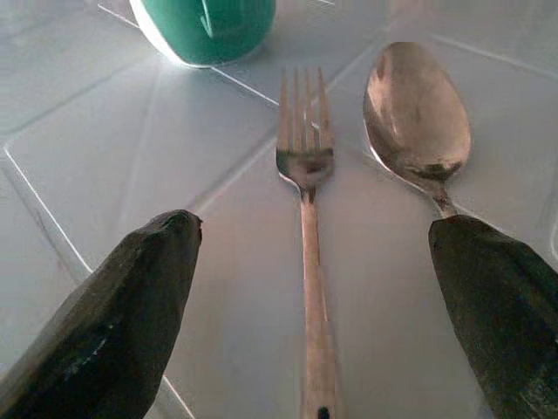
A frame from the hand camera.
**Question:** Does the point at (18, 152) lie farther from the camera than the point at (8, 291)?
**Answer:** yes

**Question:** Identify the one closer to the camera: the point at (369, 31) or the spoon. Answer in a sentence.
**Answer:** In the comparison between the point at (369, 31) and the spoon, the closer to the camera is the spoon.

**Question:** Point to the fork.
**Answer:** (303, 166)

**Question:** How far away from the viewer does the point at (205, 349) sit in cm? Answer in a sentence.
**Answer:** The range from the camera to the point at (205, 349) is 9.7 cm.

